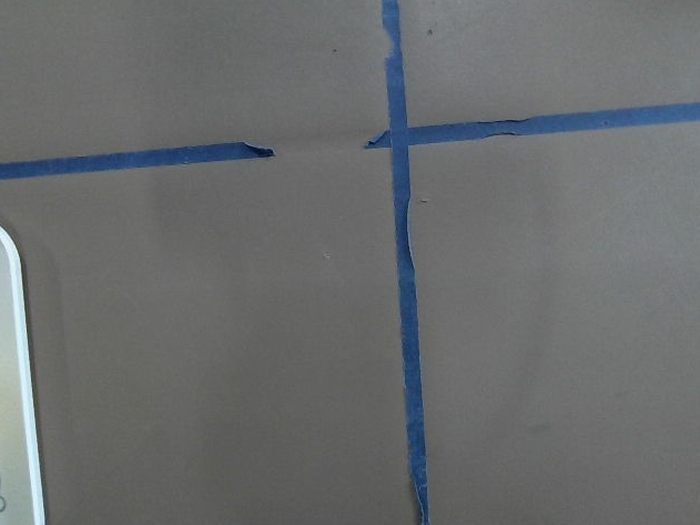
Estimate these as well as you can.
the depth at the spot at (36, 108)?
around 31.0 cm

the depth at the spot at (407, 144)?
around 29.4 cm

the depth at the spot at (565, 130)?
around 28.7 cm

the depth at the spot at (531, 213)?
around 29.0 cm

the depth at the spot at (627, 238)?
around 28.7 cm

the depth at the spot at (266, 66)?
around 29.8 cm

